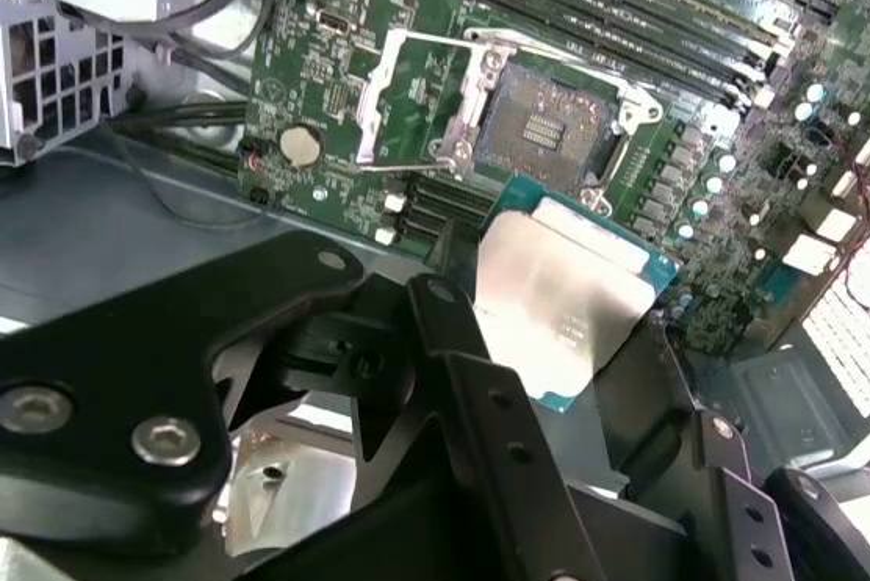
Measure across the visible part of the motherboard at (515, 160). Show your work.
True span ≈ 30.5 cm
Edge pixels: (241, 160), (844, 160)
Span in the image = 844 − 241 = 603 px
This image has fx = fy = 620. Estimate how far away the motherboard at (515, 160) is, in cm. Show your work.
Depth = focal length × true span / span in the image = 620 × 30.5 / 603 = 31.4 cm
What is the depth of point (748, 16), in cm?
27.8
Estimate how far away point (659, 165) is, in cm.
32.0
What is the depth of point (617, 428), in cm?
13.7
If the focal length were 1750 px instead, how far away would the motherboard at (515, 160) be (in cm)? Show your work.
Depth = focal length × true span / span in the image = 1750 × 30.5 / 603 = 88.5 cm
